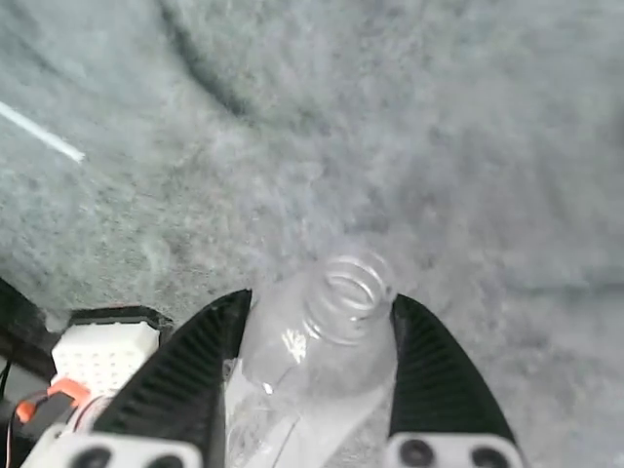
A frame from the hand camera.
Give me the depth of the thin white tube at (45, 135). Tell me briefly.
The thin white tube at (45, 135) sits about 0.159m away.
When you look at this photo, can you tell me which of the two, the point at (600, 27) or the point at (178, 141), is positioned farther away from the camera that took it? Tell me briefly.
I think the point at (178, 141).
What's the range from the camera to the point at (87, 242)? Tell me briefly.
Its depth is about 0.191m.
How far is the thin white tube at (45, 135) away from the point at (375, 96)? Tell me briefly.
0.118m or so.
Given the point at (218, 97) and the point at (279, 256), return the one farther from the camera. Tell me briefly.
The point at (279, 256) is more distant.
